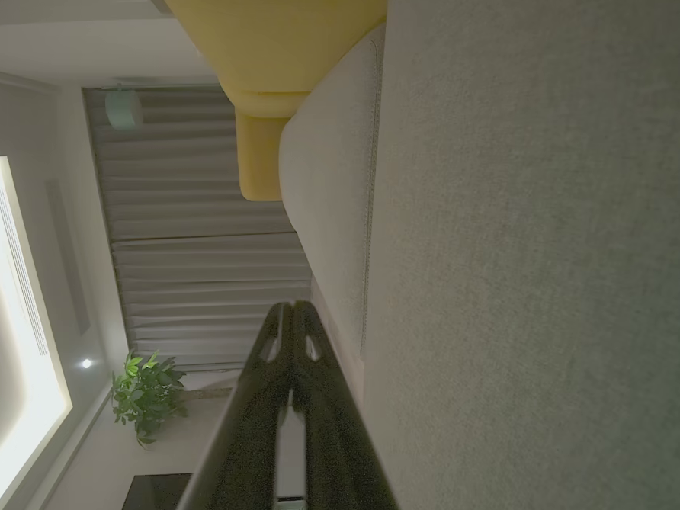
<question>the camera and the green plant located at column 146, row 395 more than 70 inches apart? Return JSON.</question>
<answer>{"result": true}</answer>
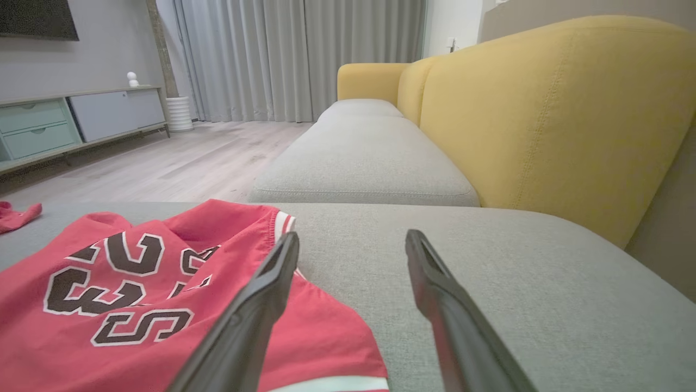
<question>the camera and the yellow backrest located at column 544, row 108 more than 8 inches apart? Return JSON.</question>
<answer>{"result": true}</answer>
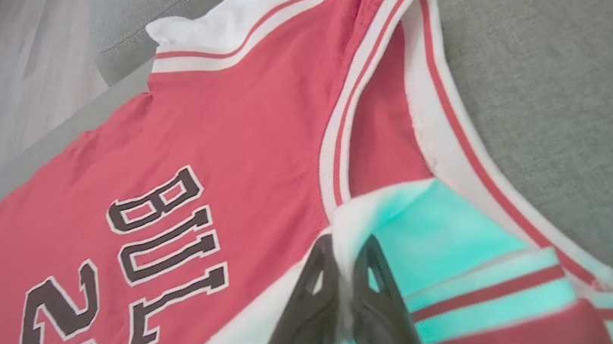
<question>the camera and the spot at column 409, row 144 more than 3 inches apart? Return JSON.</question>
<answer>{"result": true}</answer>
